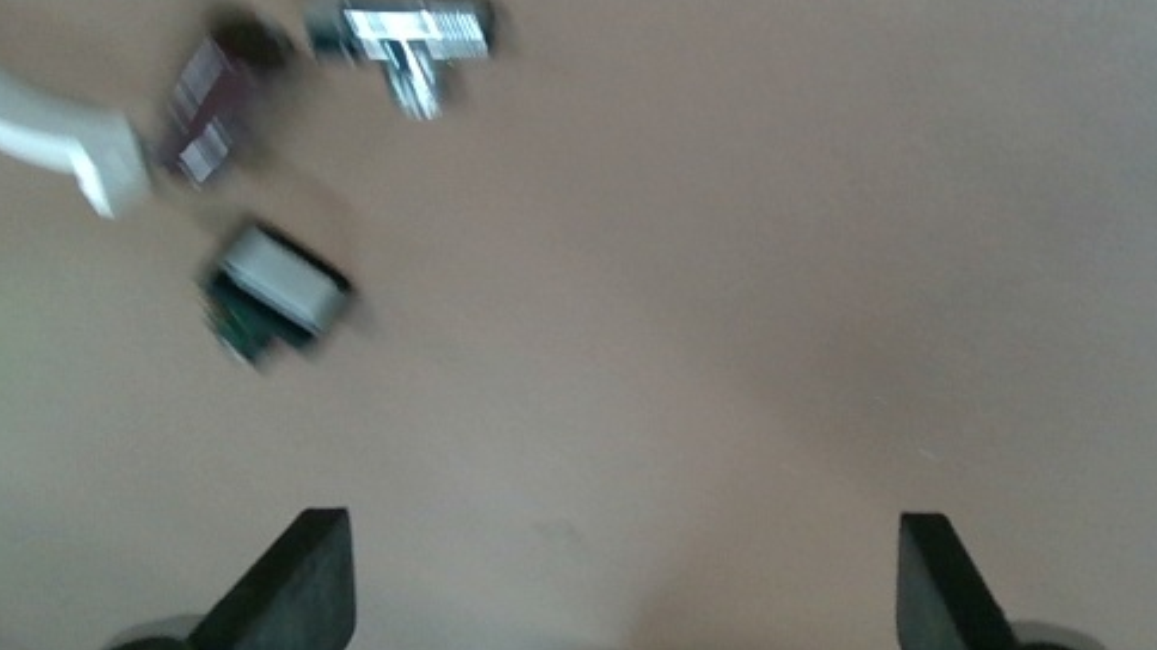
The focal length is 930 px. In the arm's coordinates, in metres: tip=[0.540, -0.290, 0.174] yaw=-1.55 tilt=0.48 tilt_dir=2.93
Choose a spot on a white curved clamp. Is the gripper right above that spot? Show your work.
White curved clamp: at (41, 130)
Spot straight below the gripper: (714, 117)
Offset right in the picture ≈ -0.244 m
Offset up in the picture ≈ -0.008 m
Picture right, in the arm's axes = (cos(yaw), sin(yaw)) = (cos(-1.55), sin(-1.55)) = (0.021, -1.000)
Picture up, in the arm's axes = (-sin(yaw), cos(yaw)) = (1.000, 0.021)
Move = offset right × picture right + offset up × picture up = -0.244 × (0.021, -1.000) + (-0.008) × (1.000, 0.021) = (-0.013, 0.244) m
Goal = tip + move = (0.540, -0.290) + (-0.013, 0.244) = (0.527, -0.046) m
Length of the move = √((-0.013)² + 0.244²) = 0.244 m
Lined up (within 0.02 m)? 0.244 ≥ 0.02, so no
